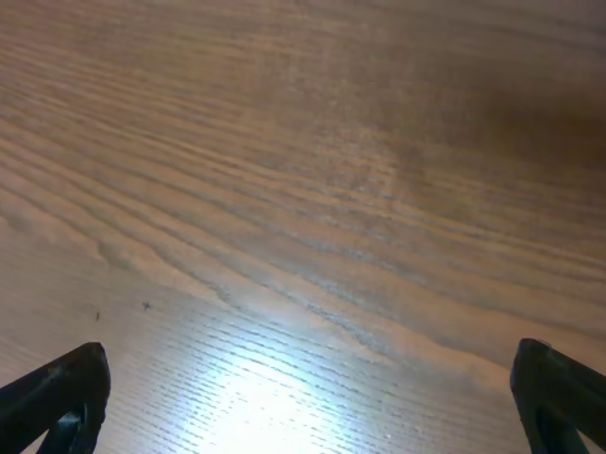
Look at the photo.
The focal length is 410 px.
What depth would a depth sensor at the camera report for the point at (144, 361)?
267 millimeters
how far is it the point at (56, 184) to the point at (379, 289)
235 millimeters
Which is further into the scene, the point at (162, 20) or the point at (379, 289)?
the point at (162, 20)
For this image, determine the depth of the point at (337, 294).
239 millimeters
How far is the point at (157, 95) from where the picture was taken?
274 millimeters
Estimate the camera's range to the point at (56, 184).
290 millimeters
What's the distance from my viewpoint to the point at (371, 96)?
240 millimeters
